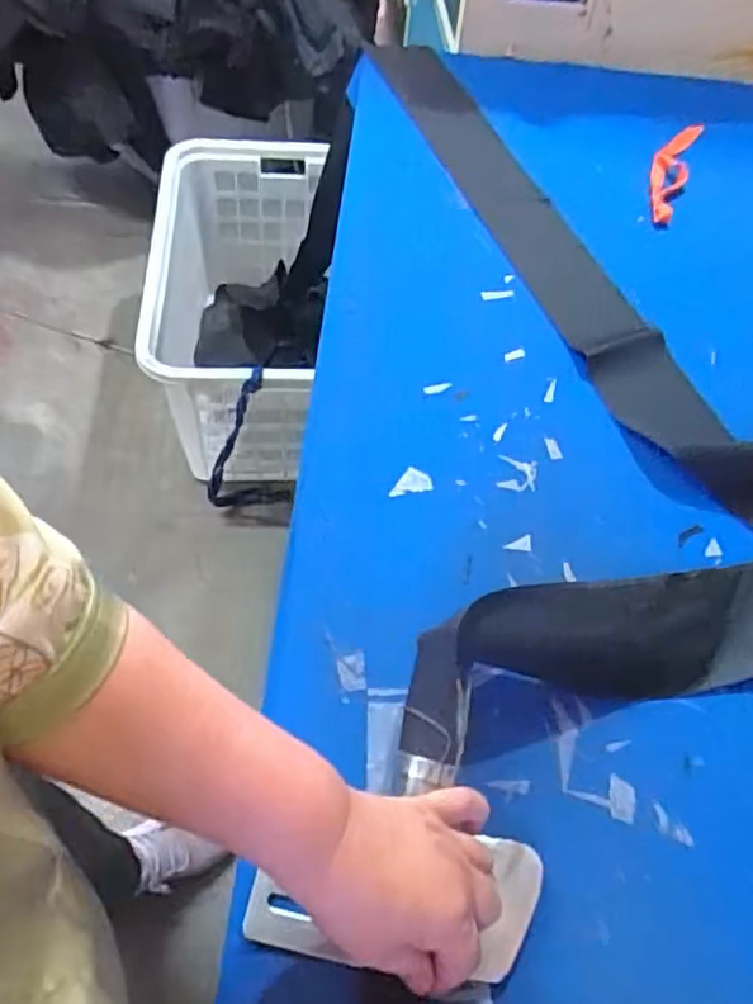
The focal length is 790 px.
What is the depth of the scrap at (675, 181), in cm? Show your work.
Edges: (689, 126), (656, 227)
Real size ≈ 12.8 cm
Apparent size = sqrt((689 - 656)^2 + (227 - 126)^2) = 106 px
Distance = focal length * real size / apparent size = 790 * 12.8 / 106 = 95.4 cm
